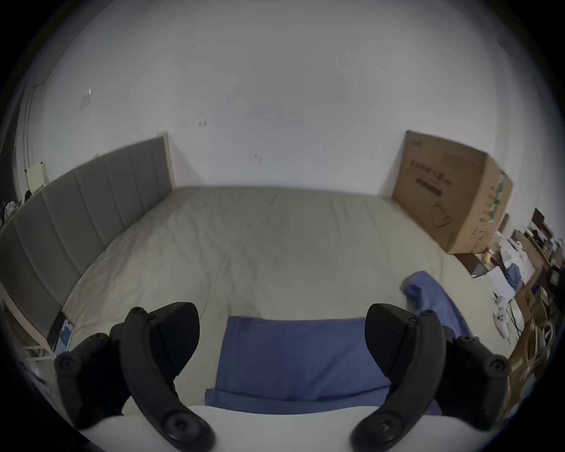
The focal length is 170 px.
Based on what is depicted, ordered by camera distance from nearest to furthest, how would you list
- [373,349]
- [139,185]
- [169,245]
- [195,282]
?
1. [373,349]
2. [195,282]
3. [169,245]
4. [139,185]

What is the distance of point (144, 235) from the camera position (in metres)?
0.516

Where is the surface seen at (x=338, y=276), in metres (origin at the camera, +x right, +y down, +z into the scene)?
(0.150, 0.135, 0.426)

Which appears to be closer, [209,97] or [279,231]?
[279,231]

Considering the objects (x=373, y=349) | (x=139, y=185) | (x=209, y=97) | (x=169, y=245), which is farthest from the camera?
(x=209, y=97)

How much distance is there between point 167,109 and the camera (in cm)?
70.2

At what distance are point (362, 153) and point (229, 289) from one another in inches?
39.09

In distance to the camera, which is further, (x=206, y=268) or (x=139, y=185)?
(x=139, y=185)

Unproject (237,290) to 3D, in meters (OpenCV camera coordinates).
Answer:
(-0.109, 0.152, 0.374)

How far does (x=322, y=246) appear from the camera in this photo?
53.4 centimetres

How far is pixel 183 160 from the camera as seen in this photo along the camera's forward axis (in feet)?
2.953

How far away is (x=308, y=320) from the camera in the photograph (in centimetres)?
31.9

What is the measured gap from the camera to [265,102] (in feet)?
2.422

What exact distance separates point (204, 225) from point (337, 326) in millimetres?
548

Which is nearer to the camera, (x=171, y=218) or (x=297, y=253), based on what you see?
(x=297, y=253)

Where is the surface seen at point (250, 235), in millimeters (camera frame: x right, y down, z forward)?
(-110, 30, 560)

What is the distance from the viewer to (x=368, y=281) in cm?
40.9

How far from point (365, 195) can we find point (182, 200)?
108.7cm

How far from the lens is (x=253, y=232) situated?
0.574 meters

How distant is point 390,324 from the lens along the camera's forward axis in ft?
0.206

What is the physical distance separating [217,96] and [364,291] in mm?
1113

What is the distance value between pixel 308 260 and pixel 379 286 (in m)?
0.219

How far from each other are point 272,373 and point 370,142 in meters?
1.130
